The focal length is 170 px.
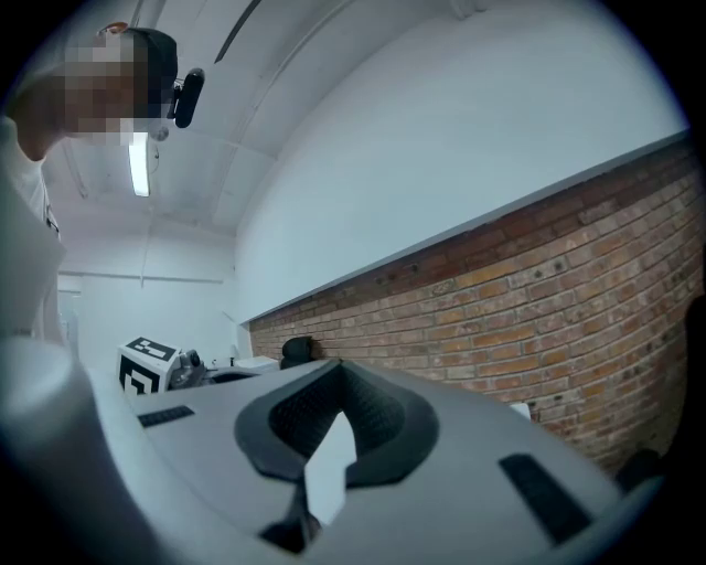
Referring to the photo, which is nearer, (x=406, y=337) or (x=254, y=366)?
(x=406, y=337)

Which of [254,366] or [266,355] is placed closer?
[254,366]

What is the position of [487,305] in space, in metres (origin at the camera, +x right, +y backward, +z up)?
(0.478, -0.496, -0.089)

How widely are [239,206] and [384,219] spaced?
226.5 cm

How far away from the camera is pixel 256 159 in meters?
1.396

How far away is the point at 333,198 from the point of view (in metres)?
0.831

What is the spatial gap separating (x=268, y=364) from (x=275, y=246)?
917 mm

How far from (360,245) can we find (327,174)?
534 mm

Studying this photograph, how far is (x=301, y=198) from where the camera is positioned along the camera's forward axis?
104.0 cm

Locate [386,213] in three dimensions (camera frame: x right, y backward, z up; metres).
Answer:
(0.135, -0.628, 0.265)

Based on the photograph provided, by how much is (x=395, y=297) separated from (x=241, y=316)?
198.5cm

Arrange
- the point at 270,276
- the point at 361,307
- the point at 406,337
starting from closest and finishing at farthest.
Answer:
the point at 406,337, the point at 361,307, the point at 270,276

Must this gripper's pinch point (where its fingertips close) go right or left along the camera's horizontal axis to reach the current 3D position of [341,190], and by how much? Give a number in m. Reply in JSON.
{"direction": "left", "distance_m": 0.051}

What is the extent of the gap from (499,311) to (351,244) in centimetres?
64.5

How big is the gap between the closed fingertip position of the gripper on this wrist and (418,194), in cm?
62.0

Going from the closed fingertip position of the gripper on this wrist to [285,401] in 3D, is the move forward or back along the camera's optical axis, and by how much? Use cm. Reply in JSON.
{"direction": "back", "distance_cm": 4.4}

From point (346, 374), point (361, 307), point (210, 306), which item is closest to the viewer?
point (346, 374)

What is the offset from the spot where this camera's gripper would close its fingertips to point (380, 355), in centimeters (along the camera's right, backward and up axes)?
(14.0, -65.7, -31.6)

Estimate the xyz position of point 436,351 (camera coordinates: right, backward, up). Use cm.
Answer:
(33.7, -60.0, -28.8)

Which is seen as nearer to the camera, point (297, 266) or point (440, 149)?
point (440, 149)

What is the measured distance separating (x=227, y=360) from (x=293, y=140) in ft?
8.618

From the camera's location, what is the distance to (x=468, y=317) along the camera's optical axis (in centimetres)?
53.6

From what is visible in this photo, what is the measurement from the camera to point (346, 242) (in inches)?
29.89

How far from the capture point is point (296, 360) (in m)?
1.014

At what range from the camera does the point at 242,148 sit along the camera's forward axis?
4.014 feet

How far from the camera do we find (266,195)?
4.936ft

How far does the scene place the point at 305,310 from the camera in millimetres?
1177
